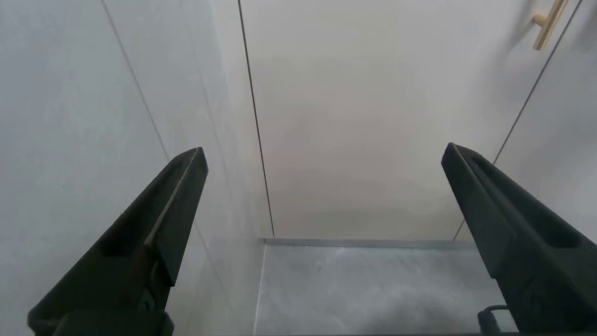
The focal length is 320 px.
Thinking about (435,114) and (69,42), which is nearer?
(69,42)

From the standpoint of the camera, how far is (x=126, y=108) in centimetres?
19.1

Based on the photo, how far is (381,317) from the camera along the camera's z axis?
0.701 metres

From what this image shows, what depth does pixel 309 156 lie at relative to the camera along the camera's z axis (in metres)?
0.538

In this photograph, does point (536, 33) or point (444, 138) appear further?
point (444, 138)

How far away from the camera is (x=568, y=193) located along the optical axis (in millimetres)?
606

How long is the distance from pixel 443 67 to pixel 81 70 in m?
0.398

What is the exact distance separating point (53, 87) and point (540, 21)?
1.544ft

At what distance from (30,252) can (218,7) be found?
0.314 metres

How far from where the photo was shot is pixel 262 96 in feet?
1.455

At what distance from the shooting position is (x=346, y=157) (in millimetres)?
538

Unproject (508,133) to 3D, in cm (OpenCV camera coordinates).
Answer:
(33.1, -5.4, 50.1)

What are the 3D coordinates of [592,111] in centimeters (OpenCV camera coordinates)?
(44.4, -8.6, 47.6)

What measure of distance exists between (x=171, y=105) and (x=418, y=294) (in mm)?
703

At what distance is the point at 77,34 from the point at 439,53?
0.380m

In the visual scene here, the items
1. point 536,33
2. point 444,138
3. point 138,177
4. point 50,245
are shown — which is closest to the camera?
point 50,245

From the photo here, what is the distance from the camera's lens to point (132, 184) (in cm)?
20.5

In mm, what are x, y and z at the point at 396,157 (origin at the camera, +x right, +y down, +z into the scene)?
(164, -17, 536)

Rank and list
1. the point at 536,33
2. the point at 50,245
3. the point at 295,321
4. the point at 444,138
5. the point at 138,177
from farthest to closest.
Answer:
the point at 295,321 > the point at 444,138 > the point at 536,33 > the point at 138,177 > the point at 50,245

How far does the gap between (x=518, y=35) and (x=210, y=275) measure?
1.541ft

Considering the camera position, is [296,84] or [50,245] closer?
[50,245]

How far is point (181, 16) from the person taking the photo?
262 millimetres

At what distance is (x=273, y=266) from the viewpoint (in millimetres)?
794
